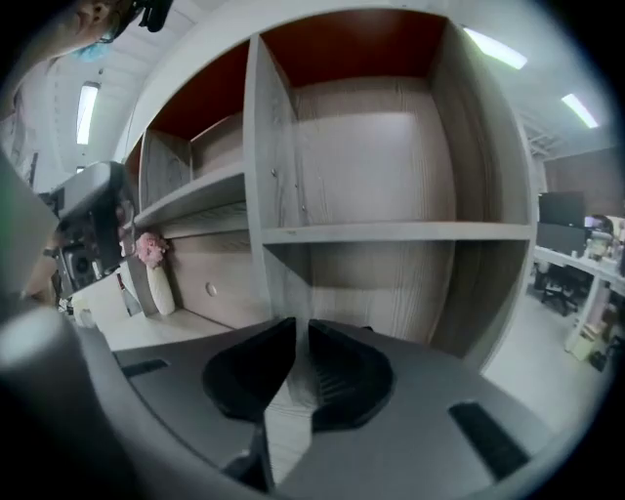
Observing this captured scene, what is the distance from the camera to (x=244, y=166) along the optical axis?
113 mm

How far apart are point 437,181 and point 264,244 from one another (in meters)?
0.26

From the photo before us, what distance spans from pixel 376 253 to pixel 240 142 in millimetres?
345

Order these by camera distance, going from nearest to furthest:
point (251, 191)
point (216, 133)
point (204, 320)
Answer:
point (251, 191), point (216, 133), point (204, 320)

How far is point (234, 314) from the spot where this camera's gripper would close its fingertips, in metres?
0.33

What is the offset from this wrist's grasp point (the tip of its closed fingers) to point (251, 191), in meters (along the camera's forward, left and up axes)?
(0.002, 0.038, 0.099)

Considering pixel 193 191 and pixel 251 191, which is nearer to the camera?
pixel 251 191

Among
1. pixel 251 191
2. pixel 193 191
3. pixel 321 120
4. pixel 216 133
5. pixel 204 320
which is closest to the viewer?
pixel 251 191

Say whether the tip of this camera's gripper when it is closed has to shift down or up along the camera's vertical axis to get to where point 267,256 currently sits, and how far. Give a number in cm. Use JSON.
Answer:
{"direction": "up", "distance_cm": 4.7}

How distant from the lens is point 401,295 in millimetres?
210

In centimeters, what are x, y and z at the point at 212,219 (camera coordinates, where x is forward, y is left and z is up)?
(28.0, 20.4, 6.4)

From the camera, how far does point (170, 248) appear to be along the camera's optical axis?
0.40 metres

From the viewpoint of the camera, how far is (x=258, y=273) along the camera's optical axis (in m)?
0.12

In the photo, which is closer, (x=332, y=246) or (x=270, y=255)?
(x=270, y=255)

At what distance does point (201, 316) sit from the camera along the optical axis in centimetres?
39.4

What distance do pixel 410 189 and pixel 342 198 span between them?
108mm

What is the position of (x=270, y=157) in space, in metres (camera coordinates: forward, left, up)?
(0.132, 0.038, 0.092)

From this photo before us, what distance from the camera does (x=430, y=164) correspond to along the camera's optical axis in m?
0.17

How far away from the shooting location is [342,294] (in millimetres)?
241

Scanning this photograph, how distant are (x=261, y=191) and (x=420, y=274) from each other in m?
0.25

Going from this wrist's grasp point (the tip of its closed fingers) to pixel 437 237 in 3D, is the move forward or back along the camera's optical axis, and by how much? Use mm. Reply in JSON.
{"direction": "back", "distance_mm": 25}

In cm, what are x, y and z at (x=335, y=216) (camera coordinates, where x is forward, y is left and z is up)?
(23.2, -4.5, 5.3)

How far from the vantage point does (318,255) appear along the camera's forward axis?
0.24 meters

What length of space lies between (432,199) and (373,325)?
0.23 m

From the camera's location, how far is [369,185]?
20.6 cm

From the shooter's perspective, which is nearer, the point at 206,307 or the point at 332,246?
the point at 332,246

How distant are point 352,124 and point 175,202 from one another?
0.946 feet
